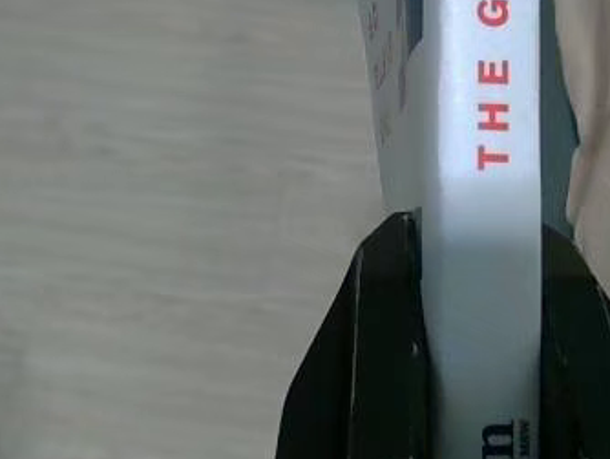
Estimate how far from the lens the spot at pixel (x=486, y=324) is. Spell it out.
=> three inches
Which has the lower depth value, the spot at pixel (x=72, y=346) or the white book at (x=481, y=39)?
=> the white book at (x=481, y=39)
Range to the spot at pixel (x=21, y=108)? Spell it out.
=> thirty-six inches
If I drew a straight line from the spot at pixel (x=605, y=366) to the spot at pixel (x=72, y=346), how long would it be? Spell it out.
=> thirty-three inches
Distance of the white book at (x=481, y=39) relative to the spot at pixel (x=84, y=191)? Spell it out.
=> thirty-three inches
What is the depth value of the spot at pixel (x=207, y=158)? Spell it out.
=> thirty-five inches
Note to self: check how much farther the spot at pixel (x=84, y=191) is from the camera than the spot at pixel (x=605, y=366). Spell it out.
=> thirty-two inches
